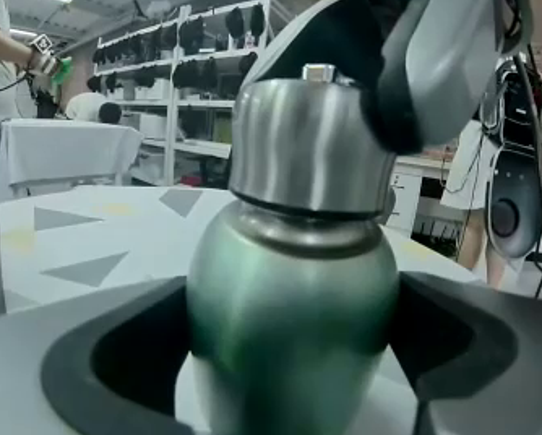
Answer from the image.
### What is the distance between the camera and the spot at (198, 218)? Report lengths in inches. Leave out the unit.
13

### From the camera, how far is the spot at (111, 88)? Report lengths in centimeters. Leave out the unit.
265

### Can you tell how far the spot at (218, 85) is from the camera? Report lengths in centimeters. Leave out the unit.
202

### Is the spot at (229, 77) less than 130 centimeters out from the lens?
No.

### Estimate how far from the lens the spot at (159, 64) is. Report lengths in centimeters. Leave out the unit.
213

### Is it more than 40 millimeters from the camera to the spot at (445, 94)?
Yes.

